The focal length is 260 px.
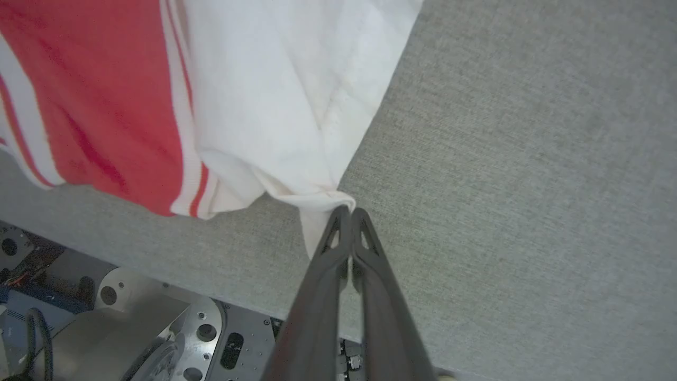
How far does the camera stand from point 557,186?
4.43 inches

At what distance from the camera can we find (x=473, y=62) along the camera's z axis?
0.334 feet

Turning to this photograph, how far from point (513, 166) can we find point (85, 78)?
18.2cm

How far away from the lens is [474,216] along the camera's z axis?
0.116 meters

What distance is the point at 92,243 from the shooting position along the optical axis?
13.8 cm

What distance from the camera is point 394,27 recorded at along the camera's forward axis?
0.097 m

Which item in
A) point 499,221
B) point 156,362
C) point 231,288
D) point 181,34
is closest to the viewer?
point 181,34

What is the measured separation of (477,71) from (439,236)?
7.1cm

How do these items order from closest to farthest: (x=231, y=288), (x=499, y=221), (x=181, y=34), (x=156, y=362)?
1. (x=181, y=34)
2. (x=499, y=221)
3. (x=231, y=288)
4. (x=156, y=362)

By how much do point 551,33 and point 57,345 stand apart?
1.463 ft

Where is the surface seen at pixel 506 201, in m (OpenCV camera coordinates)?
(0.074, 0.006, 0.114)

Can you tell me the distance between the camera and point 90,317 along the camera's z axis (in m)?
0.284

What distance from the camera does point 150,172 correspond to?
0.110 m

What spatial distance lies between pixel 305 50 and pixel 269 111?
0.028 m

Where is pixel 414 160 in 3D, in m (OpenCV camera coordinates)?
(0.032, -0.012, 0.111)

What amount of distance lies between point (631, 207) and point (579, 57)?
0.074 metres

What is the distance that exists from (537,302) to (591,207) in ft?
0.169

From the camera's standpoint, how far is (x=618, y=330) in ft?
0.427

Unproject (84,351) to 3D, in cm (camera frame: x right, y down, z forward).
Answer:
(-25.5, 16.4, 24.5)

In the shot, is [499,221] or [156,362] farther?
[156,362]

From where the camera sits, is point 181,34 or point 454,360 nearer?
point 181,34

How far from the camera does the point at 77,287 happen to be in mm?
369

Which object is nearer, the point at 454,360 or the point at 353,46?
the point at 353,46
